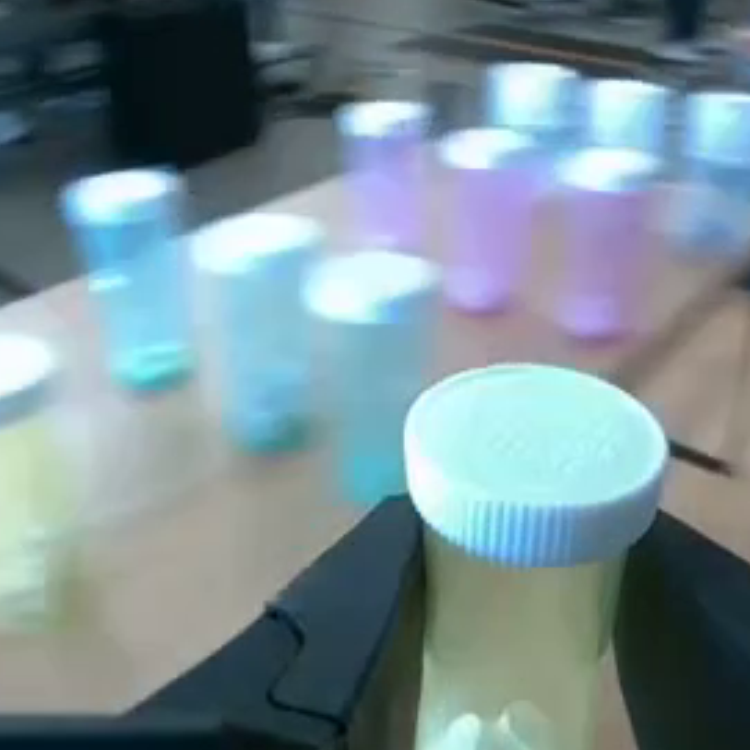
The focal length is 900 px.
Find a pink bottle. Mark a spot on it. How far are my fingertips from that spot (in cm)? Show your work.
Where the fingertips would meet: pixel (531, 543), depth ≈ 11.0 cm
Pink bottle: pixel (604, 175), depth ≈ 28.0 cm
Forward = object depth - fingertip depth = 28.0 - 11.0 = 17.0 cm
Right of the fingertips ≈ 3.9 cm
Down from the fingertips ≈ -8.5 cm
Distance = √(forward² + right² + down²) = √(17.0² + 3.9² + (-8.5)²) = 19.4 cm
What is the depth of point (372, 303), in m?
0.199
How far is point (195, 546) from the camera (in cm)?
22.2
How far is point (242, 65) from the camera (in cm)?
334.8
